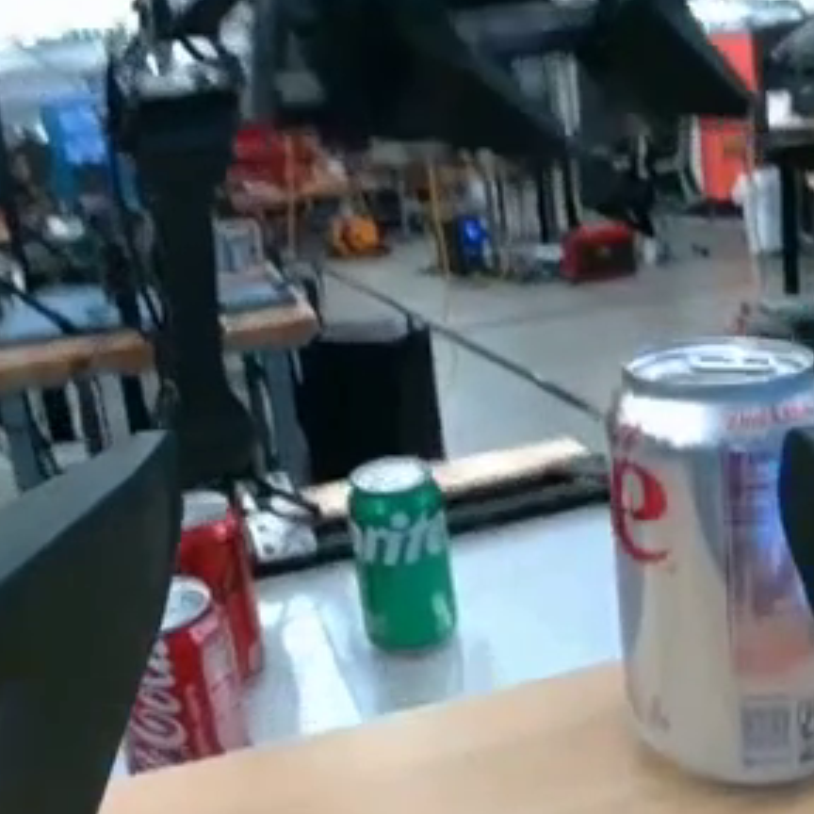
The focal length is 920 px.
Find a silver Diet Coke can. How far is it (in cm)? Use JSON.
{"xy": [736, 693], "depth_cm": 25.8}
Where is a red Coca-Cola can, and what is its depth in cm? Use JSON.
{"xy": [190, 724], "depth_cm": 46.6}
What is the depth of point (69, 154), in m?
3.68
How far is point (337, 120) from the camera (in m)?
0.29
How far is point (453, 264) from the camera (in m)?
6.11
